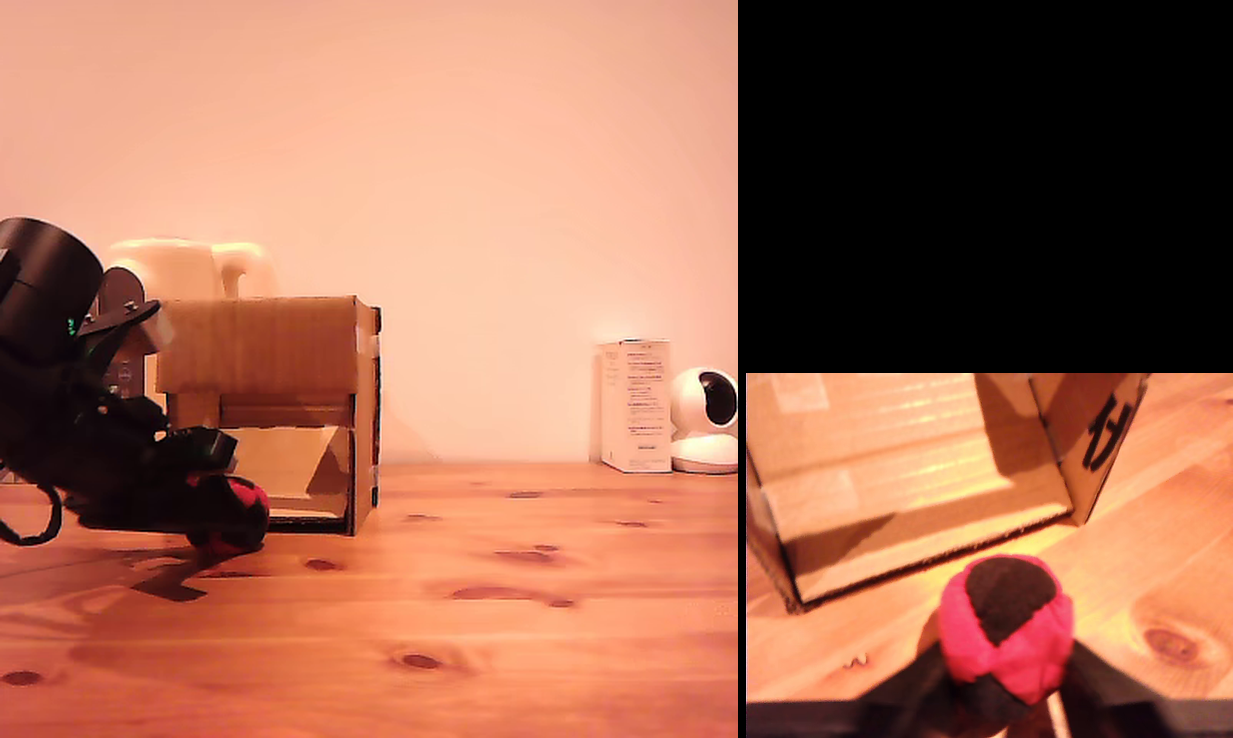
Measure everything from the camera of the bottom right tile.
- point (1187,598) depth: 168 mm
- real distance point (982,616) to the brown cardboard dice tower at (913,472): 88 mm
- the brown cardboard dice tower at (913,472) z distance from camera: 159 mm
